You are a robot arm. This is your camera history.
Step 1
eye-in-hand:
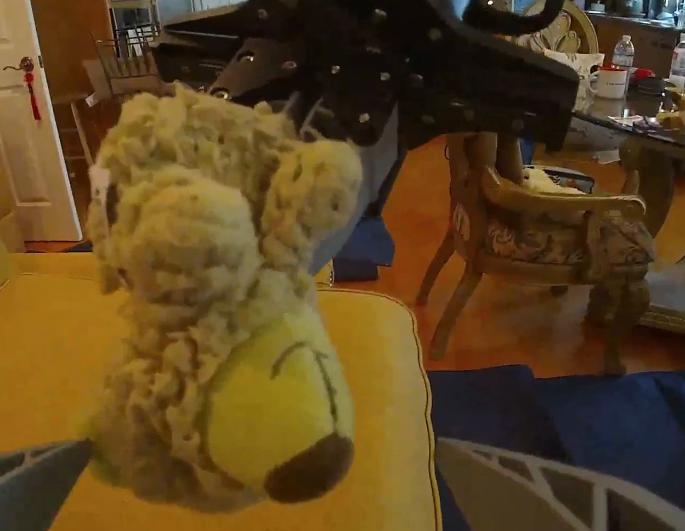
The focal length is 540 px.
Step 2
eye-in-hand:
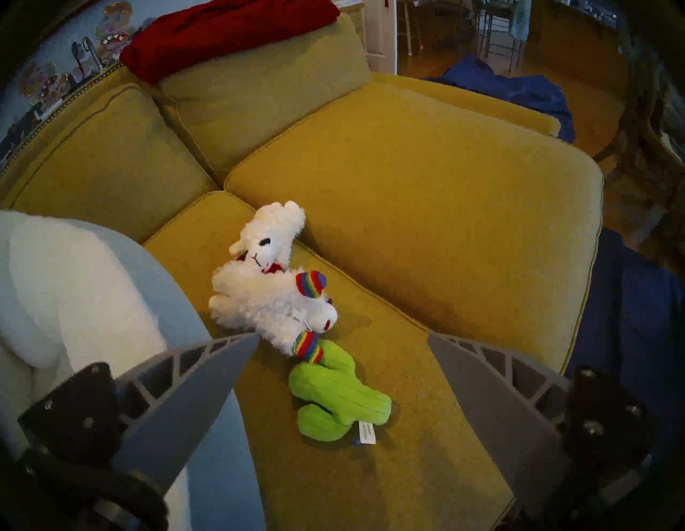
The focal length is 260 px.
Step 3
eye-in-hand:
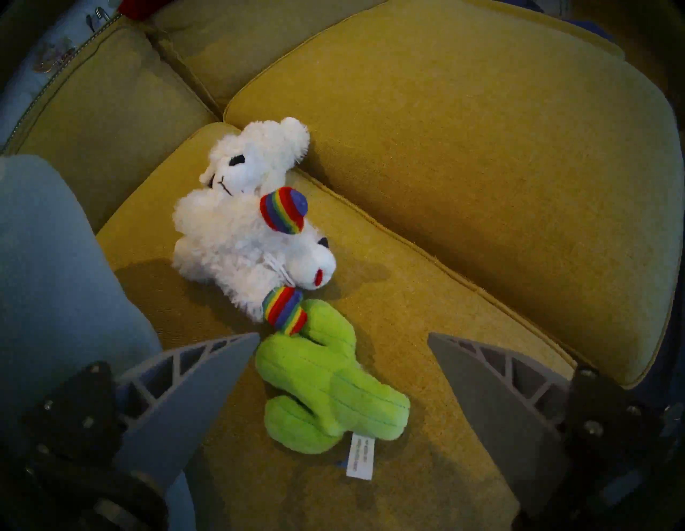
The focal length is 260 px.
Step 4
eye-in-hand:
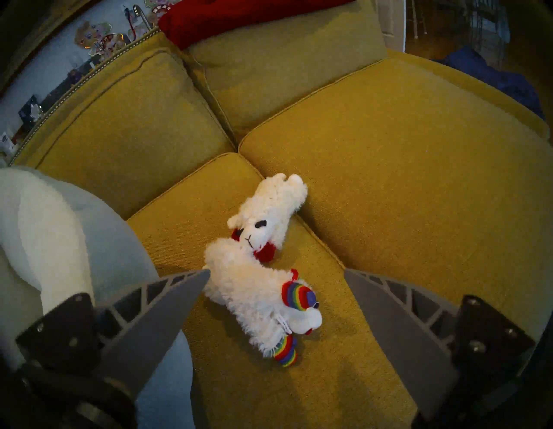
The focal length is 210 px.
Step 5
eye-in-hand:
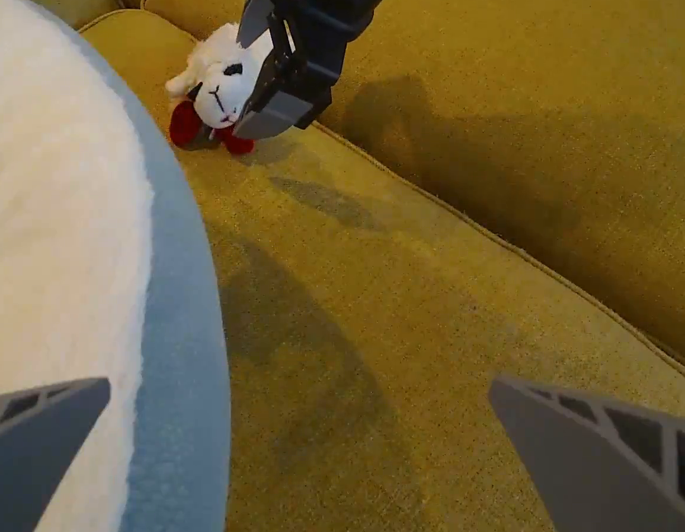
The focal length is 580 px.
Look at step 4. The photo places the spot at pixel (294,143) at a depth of 413 millimetres.
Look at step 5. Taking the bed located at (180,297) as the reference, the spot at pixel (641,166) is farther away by 235 millimetres.
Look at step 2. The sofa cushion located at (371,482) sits 225 millimetres from the camera.
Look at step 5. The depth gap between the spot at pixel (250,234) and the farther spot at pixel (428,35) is 102 millimetres.
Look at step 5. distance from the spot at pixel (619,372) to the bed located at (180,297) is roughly 285 millimetres
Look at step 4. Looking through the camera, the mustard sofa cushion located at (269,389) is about 207 millimetres away.
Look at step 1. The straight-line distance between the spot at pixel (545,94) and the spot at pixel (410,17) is 45 millimetres.
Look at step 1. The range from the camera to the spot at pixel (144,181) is 104 millimetres.
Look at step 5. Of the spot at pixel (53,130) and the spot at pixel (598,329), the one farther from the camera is the spot at pixel (598,329).
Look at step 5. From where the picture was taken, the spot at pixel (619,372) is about 352 millimetres away.
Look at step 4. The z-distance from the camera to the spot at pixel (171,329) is 79 millimetres.
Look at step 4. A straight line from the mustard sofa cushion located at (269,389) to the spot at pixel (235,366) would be 47 millimetres long.
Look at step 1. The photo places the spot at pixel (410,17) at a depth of 160 millimetres.
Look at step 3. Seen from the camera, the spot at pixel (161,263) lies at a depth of 268 millimetres.
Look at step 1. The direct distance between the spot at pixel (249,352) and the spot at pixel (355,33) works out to 110 millimetres.
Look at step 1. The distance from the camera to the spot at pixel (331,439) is 98 millimetres.
